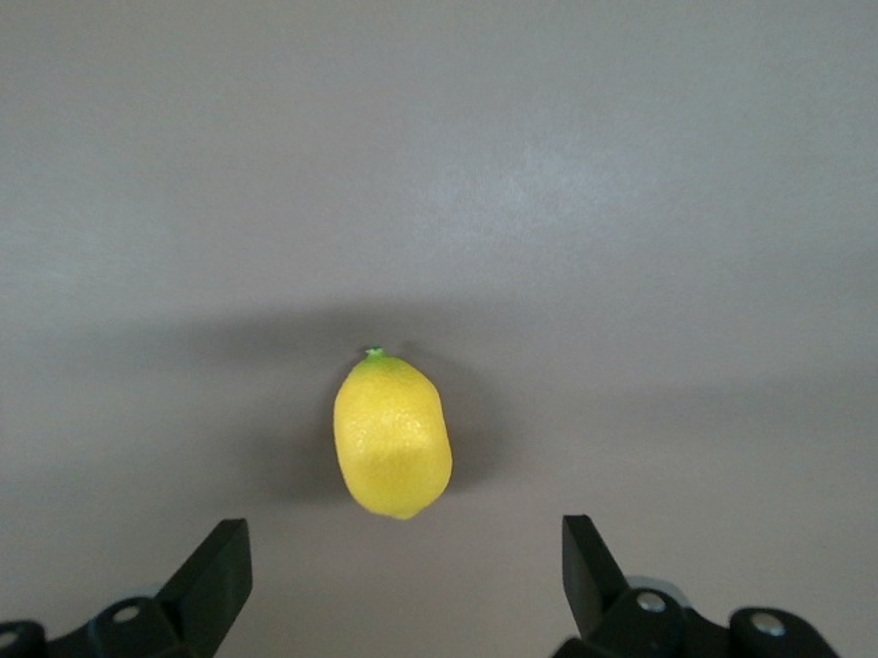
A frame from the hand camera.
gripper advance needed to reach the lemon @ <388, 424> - 0.10m
